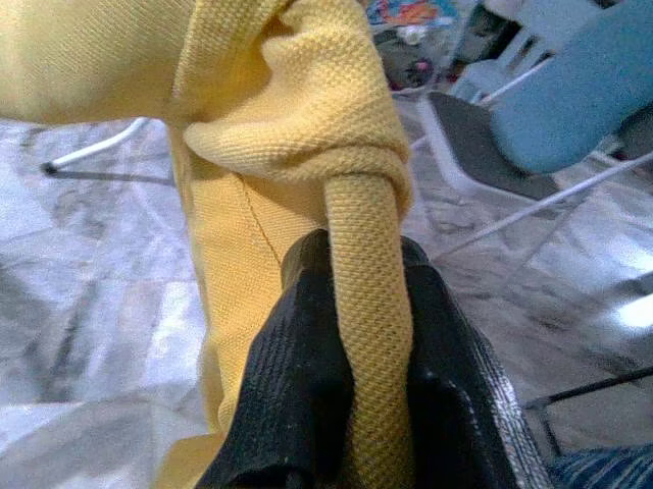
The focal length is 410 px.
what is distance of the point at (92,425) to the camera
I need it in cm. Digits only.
74

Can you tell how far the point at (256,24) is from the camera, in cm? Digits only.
7

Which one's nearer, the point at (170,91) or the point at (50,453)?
point at (170,91)

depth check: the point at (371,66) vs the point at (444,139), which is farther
point at (444,139)

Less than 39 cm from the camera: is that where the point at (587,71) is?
No.

